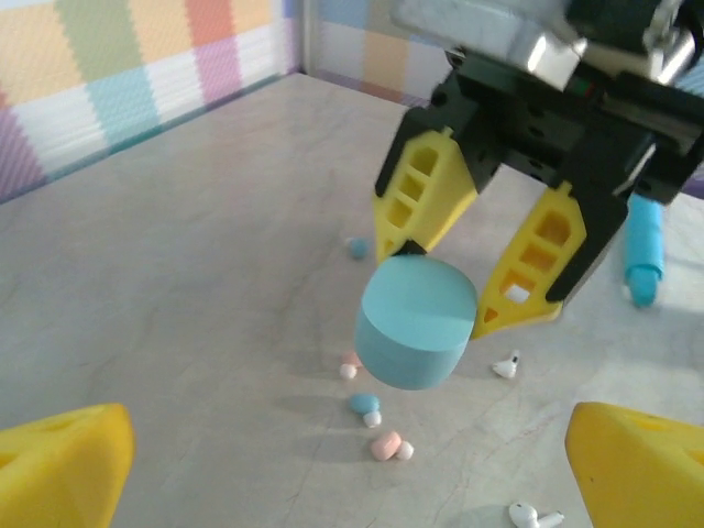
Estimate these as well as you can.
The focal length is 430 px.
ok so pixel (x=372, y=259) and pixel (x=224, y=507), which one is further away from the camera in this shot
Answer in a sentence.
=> It's pixel (x=372, y=259).
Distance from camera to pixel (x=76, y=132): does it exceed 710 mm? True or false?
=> false
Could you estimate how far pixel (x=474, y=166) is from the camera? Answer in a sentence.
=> The depth is 185 mm.
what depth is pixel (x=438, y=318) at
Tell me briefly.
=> Close to 149 mm.
